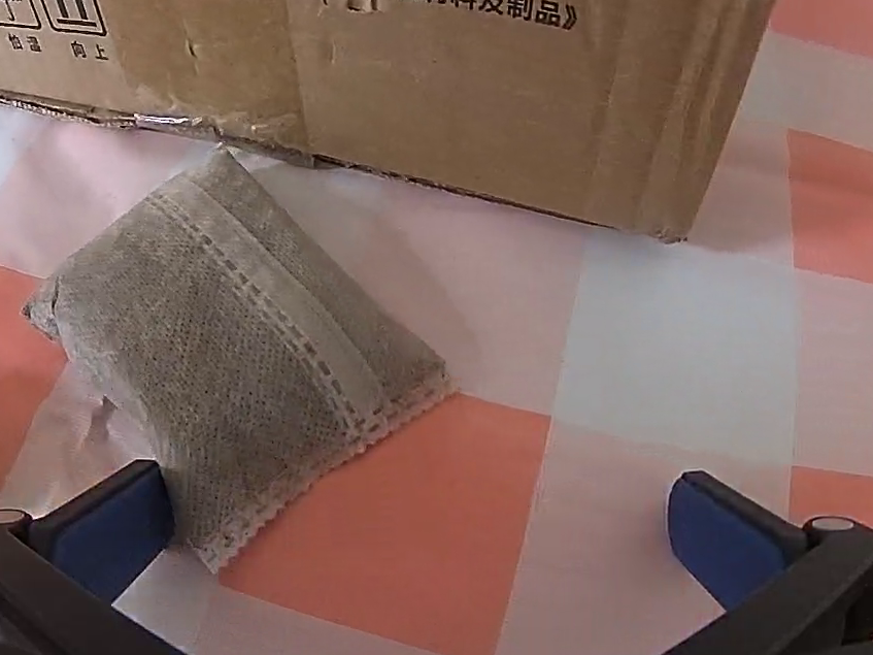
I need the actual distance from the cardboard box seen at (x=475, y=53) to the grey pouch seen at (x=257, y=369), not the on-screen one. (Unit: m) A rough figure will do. 0.08
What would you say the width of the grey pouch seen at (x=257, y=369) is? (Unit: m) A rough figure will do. 0.05
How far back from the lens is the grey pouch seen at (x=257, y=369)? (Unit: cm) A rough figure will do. 15
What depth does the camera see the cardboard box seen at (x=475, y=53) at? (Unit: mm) 153
